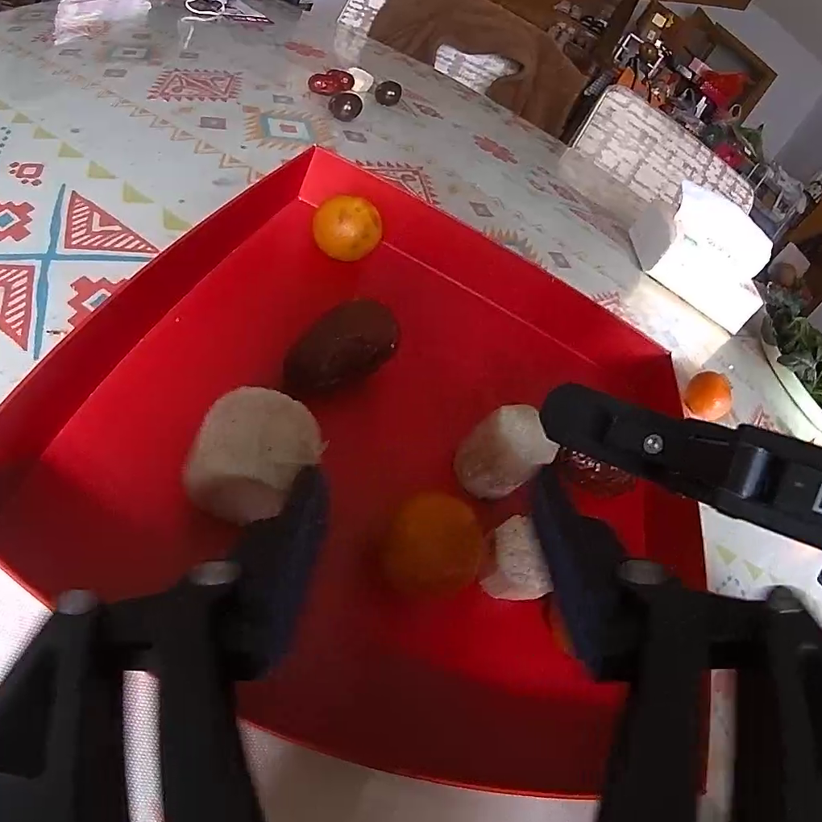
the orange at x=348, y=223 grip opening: 0.033 m
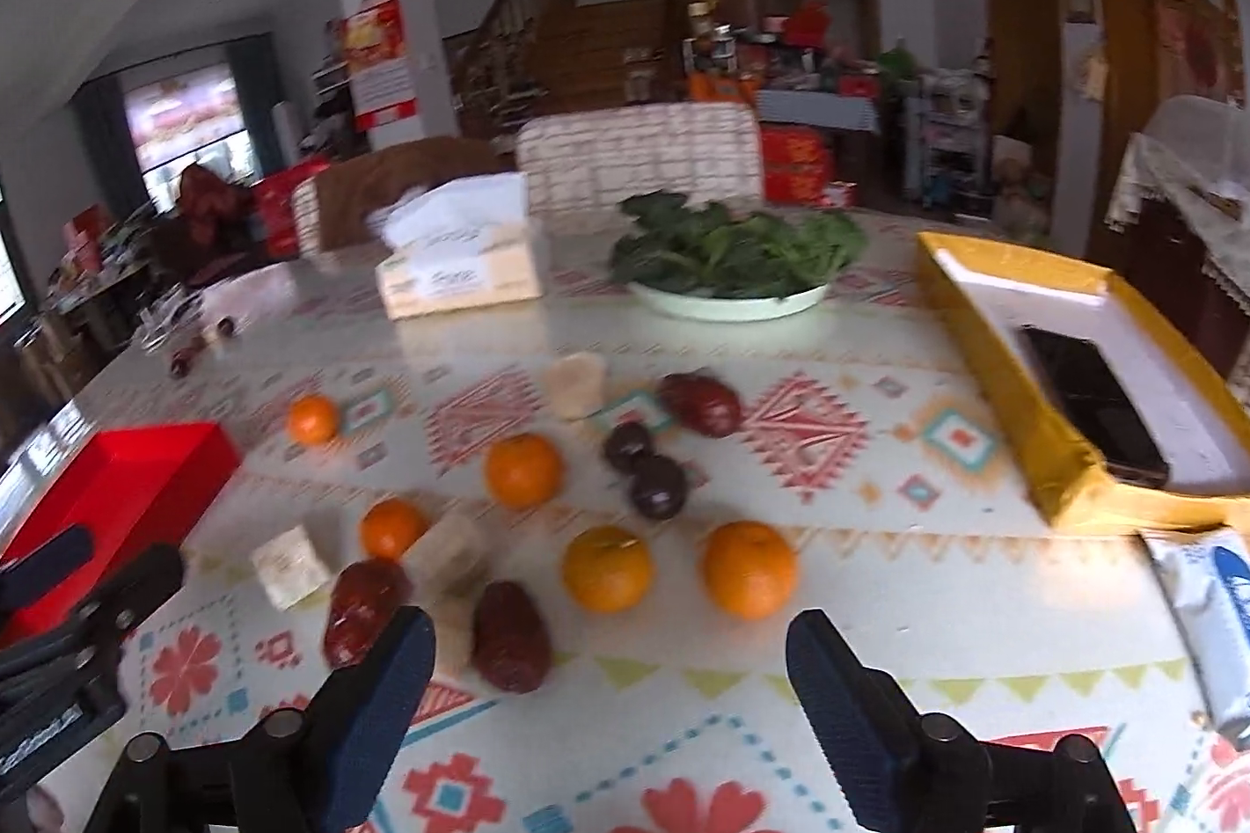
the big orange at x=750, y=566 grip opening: 0.034 m
